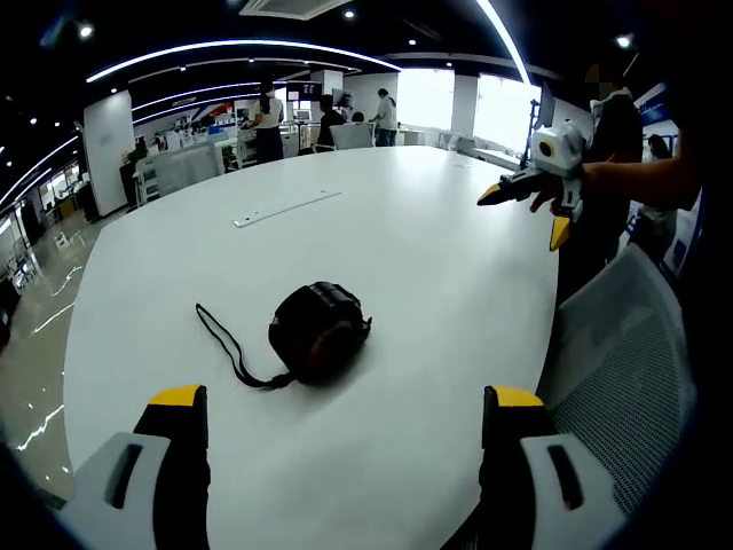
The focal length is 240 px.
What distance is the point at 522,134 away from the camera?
3.262 metres

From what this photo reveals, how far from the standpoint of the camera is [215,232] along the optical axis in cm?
44.9

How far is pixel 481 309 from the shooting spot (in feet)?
0.992

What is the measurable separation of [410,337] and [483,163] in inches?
72.82

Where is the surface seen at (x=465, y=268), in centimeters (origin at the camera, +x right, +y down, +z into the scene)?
(18.3, -1.8, 38.0)

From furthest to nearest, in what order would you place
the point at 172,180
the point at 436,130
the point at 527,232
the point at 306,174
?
the point at 436,130 > the point at 172,180 > the point at 306,174 > the point at 527,232

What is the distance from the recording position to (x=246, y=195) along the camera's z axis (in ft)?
2.081

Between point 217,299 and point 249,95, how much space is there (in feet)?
23.465

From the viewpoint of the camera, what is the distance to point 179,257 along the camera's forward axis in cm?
37.4

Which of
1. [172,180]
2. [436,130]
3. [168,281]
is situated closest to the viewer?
[168,281]

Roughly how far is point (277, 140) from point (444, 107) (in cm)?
384.9

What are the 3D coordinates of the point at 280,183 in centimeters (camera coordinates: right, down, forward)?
(-25.0, -30.8, 71.2)

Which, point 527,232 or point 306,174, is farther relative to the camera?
point 306,174

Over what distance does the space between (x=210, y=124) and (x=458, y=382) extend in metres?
6.195

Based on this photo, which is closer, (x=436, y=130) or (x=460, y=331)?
(x=460, y=331)

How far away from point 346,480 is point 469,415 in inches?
5.05

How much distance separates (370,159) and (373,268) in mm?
903

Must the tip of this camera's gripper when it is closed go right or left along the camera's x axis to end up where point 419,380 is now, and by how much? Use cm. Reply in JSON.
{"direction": "right", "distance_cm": 5.9}

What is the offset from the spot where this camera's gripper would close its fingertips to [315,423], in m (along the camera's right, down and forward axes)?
(-0.040, 0.069, 0.069)

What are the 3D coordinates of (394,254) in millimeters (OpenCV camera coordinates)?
(62, -40, 399)

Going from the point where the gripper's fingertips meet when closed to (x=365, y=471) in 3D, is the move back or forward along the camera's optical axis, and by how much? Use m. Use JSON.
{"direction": "forward", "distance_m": 0.035}

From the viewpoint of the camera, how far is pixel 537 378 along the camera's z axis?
21.0 centimetres

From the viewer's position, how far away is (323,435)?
0.575 ft

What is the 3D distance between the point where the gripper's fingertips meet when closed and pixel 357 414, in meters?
0.100

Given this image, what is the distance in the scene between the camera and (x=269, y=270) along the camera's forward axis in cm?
35.1

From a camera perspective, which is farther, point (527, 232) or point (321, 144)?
point (321, 144)

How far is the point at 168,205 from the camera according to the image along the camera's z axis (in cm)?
61.7
